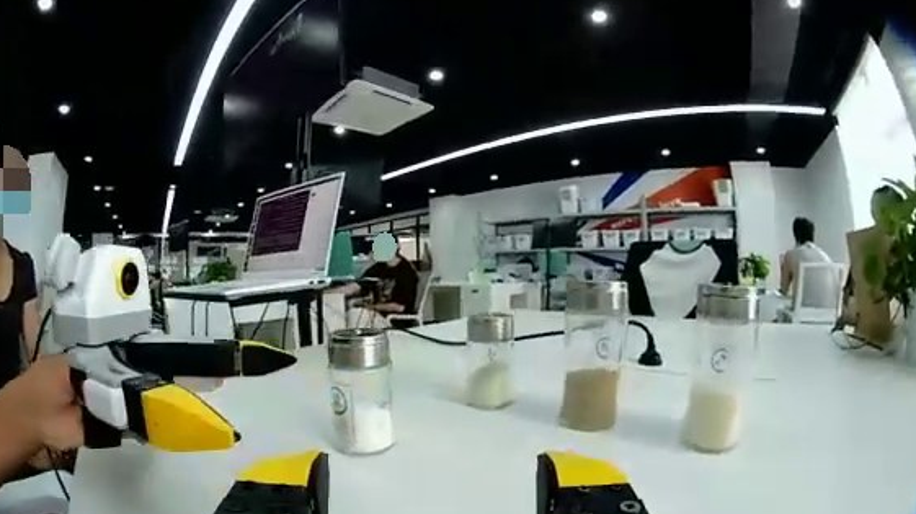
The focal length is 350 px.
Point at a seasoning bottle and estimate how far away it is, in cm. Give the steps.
Pixel: (358, 351)
Endpoints: (331, 392), (390, 390)
Size in the image = sqrt((390 - 331)**2 + (392 - 390)**2) = 59 px
Real size ~ 4.0 cm
Distance from the camera = focal length * real size / size in the image = 350 * 4.0 / 59 = 23.7 cm
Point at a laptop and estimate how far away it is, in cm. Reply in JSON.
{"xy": [296, 219], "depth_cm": 75.5}
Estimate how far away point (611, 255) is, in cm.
453.2
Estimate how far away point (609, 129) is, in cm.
383.6
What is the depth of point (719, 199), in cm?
322.9
